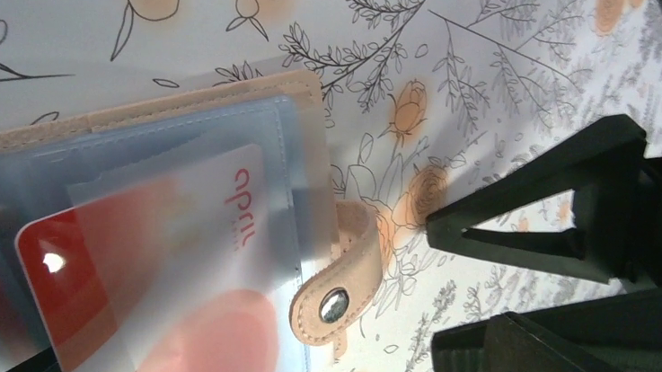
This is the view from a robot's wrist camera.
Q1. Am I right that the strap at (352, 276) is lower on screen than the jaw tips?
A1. No.

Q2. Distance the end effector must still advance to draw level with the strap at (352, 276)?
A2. Around 0.6 inches.

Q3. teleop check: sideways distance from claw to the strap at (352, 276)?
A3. 0.4 inches right.

